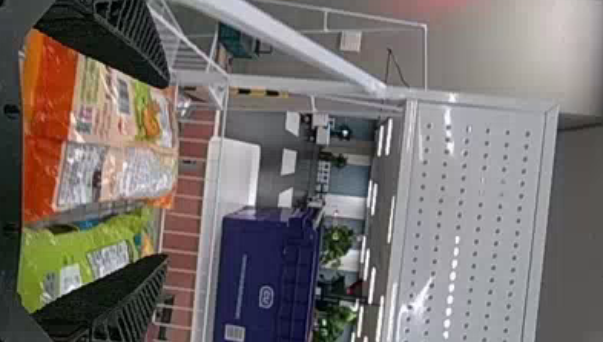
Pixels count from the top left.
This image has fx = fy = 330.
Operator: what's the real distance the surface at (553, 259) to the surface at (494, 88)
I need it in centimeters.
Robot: 124.2 cm
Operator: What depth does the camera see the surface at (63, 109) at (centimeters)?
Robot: 25.3 cm
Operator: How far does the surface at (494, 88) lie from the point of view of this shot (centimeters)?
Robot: 196.5 cm
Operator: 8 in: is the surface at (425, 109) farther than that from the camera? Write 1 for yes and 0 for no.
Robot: 1
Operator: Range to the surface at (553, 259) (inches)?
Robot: 87.1 in
